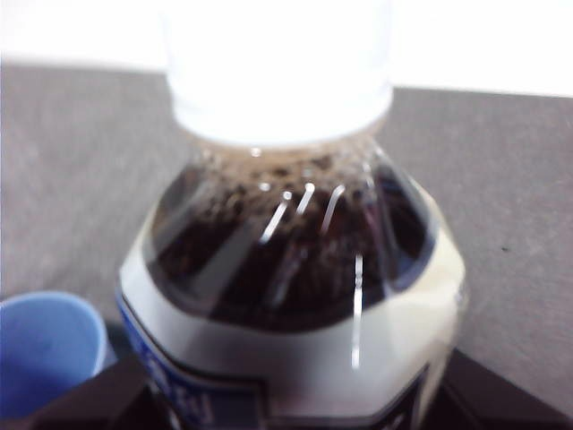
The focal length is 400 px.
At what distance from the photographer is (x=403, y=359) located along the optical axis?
0.08m

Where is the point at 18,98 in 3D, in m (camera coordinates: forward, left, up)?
(0.582, 0.396, 0.165)

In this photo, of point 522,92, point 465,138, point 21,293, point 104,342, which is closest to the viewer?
point 104,342

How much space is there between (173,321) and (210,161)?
17.9 cm

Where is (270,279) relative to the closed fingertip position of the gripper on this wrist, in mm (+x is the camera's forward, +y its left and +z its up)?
(43, 10, 2)

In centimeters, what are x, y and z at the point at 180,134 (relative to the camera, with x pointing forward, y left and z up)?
(50.9, 14.3, 9.9)

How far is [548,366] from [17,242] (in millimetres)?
458

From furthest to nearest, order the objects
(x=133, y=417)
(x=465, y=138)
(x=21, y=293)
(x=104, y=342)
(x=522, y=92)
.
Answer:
(x=522, y=92) > (x=465, y=138) > (x=21, y=293) > (x=104, y=342) > (x=133, y=417)

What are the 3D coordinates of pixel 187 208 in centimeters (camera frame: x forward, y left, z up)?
(22.4, 5.9, 0.3)

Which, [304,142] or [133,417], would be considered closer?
[133,417]

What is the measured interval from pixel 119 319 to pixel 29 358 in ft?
0.33

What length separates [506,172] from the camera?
1.436ft

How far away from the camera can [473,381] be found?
7.6 centimetres

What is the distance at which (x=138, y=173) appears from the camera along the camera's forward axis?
1.498 ft

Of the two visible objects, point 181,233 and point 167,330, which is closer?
point 167,330

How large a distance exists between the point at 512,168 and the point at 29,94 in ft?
2.14

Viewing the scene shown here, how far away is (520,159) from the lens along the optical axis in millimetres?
452

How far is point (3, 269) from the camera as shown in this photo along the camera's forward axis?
0.36 metres

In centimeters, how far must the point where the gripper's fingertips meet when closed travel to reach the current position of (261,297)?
3.1

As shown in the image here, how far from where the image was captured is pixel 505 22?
0.48 m

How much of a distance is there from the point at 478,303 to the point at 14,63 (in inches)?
30.25

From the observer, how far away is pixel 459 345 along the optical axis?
0.974ft

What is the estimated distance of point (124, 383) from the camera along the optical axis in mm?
76

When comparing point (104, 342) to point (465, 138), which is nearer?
point (104, 342)

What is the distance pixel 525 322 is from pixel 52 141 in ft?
1.78

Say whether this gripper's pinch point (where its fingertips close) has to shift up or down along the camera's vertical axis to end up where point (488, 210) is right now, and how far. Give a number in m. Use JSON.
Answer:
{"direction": "up", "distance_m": 0.033}

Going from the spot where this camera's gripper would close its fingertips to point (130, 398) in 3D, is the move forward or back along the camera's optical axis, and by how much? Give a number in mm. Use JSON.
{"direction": "back", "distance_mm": 51}
